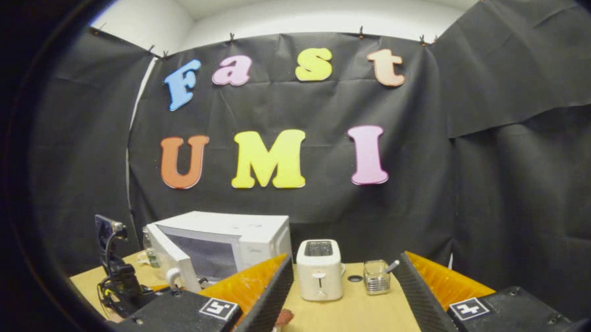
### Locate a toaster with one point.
(319, 269)

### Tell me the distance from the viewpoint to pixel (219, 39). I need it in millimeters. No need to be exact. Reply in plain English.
1095 mm.

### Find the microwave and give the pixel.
(245, 232)

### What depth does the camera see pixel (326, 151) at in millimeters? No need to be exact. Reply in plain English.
That's 962 mm.

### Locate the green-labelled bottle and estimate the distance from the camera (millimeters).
I don't see the green-labelled bottle anywhere in the frame.

